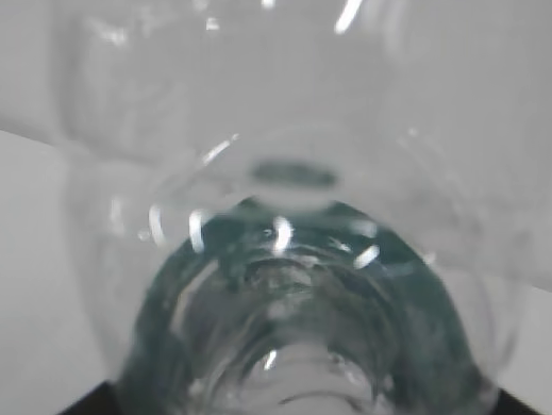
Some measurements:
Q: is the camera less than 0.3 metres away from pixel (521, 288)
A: No
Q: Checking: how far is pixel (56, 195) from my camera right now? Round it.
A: About 0.50 metres
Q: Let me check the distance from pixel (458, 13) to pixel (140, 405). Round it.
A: About 0.34 metres
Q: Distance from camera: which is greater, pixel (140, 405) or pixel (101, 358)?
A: Pixel (101, 358)
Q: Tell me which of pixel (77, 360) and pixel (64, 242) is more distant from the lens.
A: Pixel (64, 242)
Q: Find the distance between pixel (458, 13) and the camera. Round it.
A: About 0.34 metres
